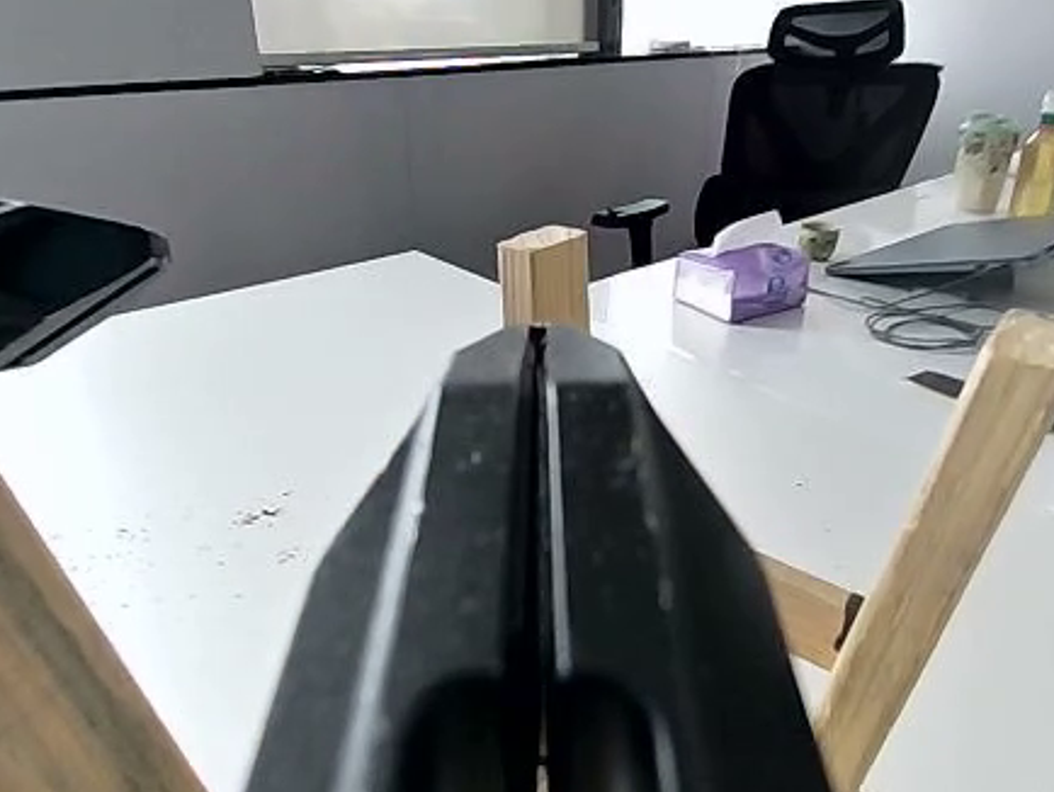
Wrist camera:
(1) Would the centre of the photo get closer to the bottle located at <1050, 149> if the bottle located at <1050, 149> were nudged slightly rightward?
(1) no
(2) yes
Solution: 1
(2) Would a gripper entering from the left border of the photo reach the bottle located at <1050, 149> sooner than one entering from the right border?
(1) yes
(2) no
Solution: 2
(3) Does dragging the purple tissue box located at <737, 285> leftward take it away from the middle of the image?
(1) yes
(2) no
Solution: 2
